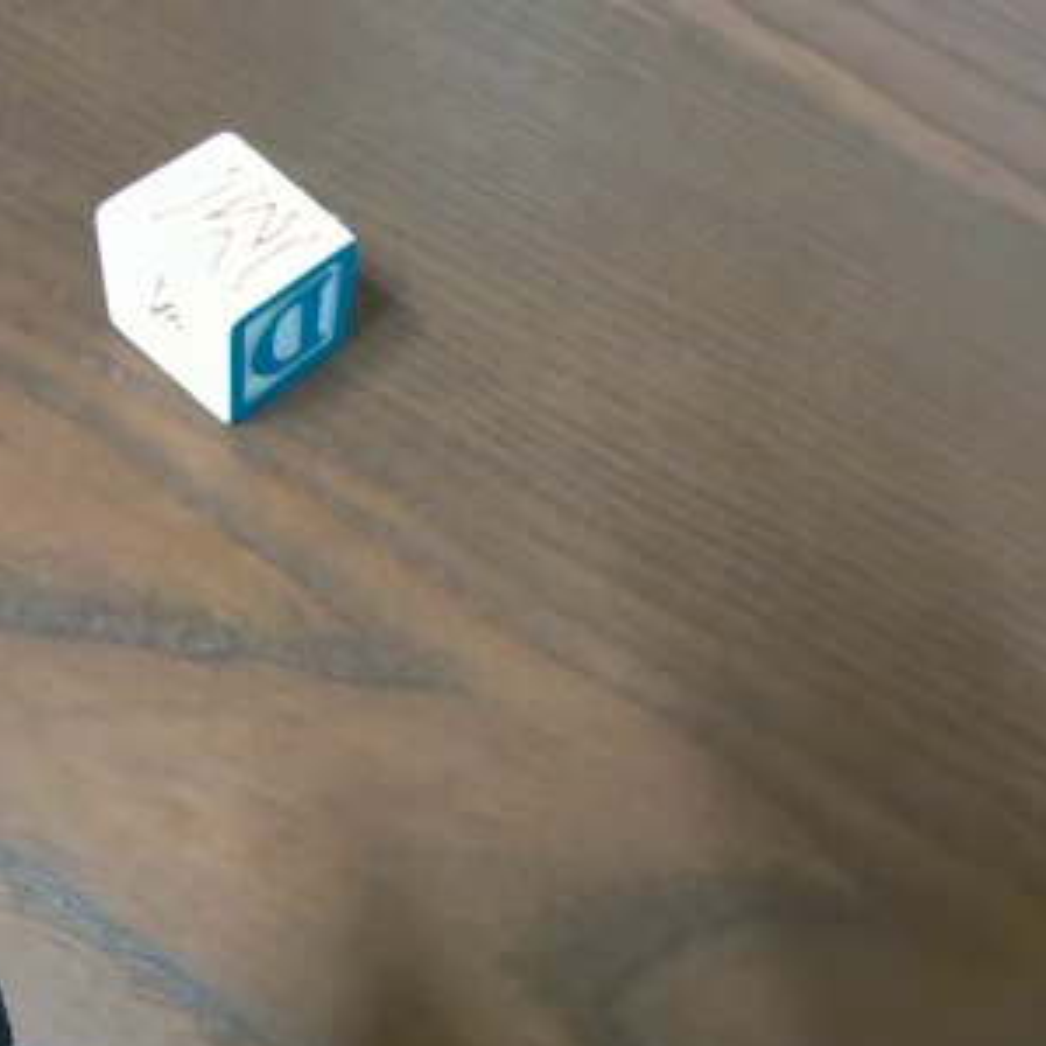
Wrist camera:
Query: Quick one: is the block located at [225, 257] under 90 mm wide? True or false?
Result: True.
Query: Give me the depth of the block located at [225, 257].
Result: 17.6 cm.
